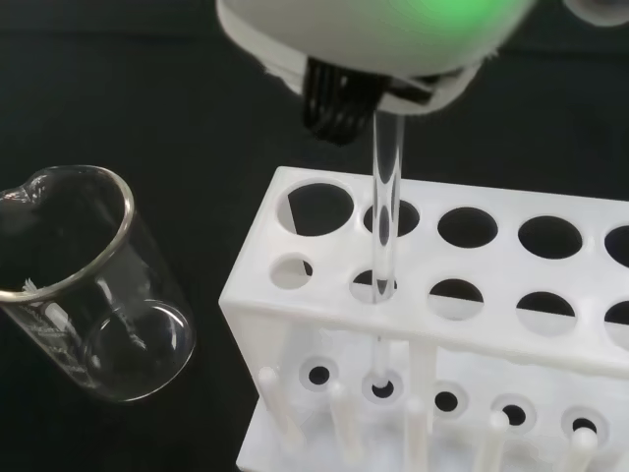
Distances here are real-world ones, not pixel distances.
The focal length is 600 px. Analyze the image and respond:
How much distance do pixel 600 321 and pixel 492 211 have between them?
54mm

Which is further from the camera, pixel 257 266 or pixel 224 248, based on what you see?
pixel 224 248

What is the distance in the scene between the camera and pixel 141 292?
0.25 meters

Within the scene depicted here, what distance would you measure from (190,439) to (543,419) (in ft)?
0.51

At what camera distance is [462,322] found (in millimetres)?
195

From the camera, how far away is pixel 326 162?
14.89 inches

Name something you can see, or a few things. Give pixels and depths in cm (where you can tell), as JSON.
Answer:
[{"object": "clear glass beaker", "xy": [85, 285]}, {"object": "black cloth", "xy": [148, 88], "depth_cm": 45.2}, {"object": "white test tube rack", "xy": [431, 324], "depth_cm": 19.5}, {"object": "glass rod", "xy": [383, 221]}]

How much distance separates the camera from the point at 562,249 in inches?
12.41

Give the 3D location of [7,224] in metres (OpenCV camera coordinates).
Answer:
(-0.128, -0.005, 0.251)

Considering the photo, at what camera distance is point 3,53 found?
1.665 ft

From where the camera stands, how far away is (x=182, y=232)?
354 millimetres

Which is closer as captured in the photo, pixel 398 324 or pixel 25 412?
pixel 398 324

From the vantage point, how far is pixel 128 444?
0.28 metres

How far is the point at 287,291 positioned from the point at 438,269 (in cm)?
5.3

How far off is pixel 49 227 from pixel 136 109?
196 mm

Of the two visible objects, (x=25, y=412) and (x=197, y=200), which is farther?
(x=197, y=200)

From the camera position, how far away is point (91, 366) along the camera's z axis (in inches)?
10.33

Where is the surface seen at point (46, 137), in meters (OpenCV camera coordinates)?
(-0.191, -0.070, 0.427)
